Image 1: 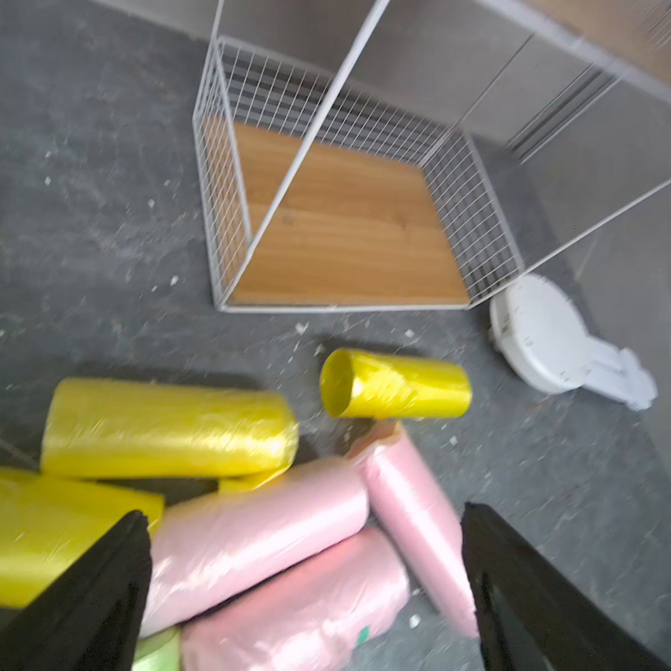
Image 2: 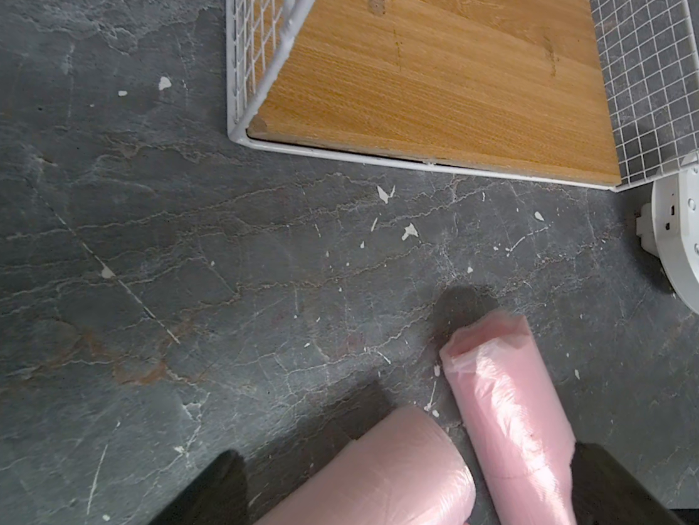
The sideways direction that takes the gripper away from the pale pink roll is left.
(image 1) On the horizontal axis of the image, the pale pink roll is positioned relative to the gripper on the left.
